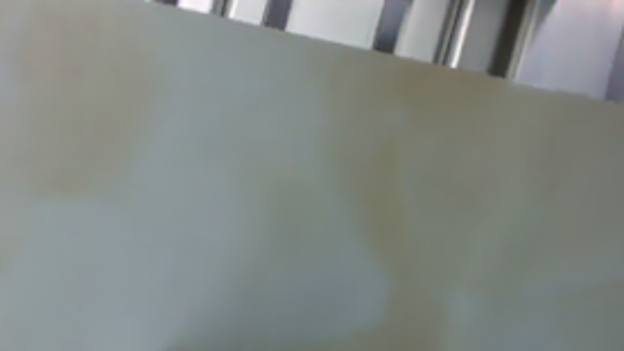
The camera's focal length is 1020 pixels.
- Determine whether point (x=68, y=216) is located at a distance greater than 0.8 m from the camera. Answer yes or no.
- No
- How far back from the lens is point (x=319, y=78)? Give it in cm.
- 35.8 cm
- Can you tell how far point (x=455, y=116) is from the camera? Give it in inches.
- 13.9 in
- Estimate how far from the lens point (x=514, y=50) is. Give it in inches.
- 14.1 in
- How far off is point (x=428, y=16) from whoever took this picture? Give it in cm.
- 36.0 cm
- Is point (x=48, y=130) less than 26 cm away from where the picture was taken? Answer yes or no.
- No
